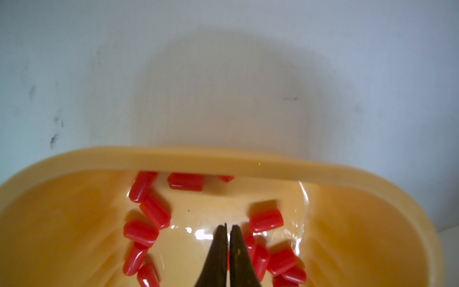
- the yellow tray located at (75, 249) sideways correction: left: 83 millimetres
